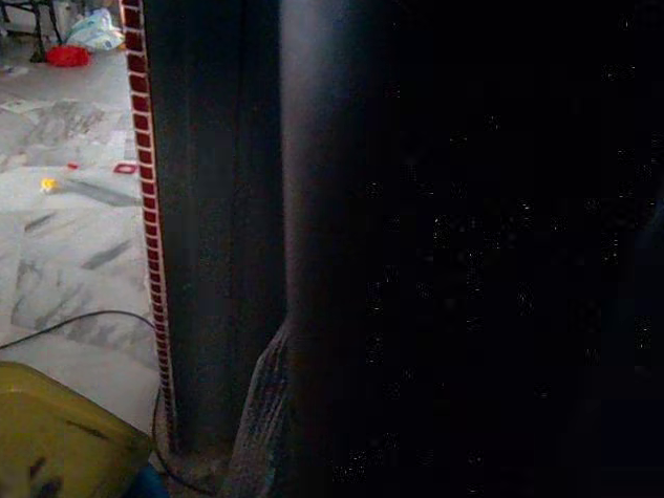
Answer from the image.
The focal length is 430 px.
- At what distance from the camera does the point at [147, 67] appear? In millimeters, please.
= 381
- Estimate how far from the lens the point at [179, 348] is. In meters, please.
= 0.624
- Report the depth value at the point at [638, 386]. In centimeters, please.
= 7.0
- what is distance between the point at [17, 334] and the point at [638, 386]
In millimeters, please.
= 1211
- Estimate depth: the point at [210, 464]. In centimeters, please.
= 81.9
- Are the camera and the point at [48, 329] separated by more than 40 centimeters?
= yes
